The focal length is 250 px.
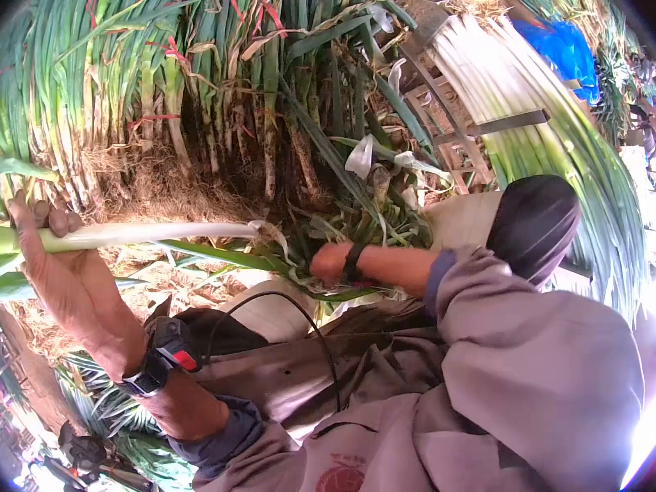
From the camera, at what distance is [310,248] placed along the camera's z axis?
61.8cm

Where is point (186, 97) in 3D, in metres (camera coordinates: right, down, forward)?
(-0.358, -0.379, 0.485)

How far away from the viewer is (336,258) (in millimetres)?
469

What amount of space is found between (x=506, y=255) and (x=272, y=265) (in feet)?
1.598

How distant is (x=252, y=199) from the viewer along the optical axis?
57.8cm

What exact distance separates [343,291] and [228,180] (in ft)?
1.262

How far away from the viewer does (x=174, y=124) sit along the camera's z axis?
1.407 ft

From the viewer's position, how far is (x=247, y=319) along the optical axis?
0.400 meters

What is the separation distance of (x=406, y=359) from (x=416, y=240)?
11.73 inches

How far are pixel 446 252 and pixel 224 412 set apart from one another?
371mm

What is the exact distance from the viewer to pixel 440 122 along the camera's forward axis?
0.686 meters

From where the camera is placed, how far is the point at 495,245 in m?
0.372

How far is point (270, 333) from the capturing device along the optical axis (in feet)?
1.291

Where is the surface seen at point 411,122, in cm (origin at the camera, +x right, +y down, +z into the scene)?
(25.6, -37.3, 66.8)

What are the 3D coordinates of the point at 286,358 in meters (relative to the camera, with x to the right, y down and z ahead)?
(-0.055, 0.153, 0.317)

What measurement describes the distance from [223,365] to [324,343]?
14.5 cm

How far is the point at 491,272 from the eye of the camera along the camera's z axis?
0.845ft
